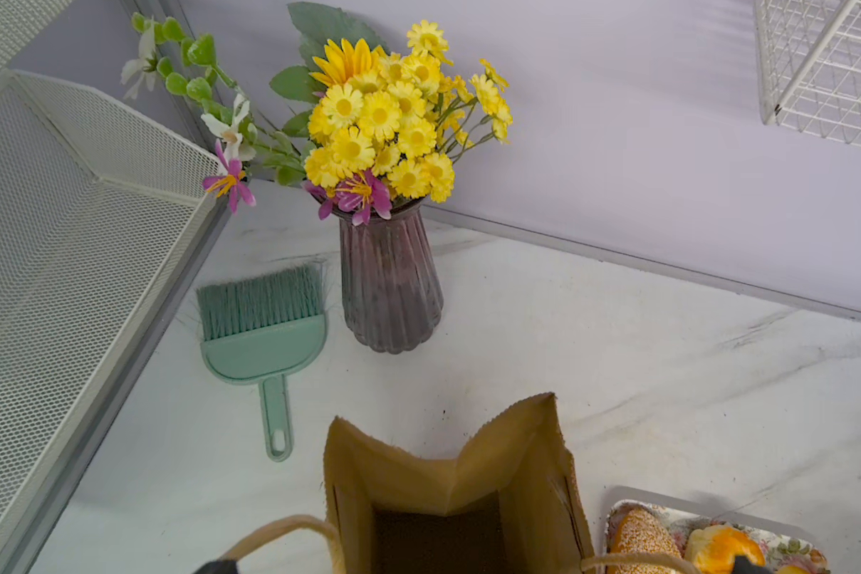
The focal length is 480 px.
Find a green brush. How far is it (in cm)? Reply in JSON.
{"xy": [263, 320], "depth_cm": 50.6}
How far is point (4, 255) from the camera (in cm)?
35.2
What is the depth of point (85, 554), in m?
0.401
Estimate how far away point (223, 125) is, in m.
0.280
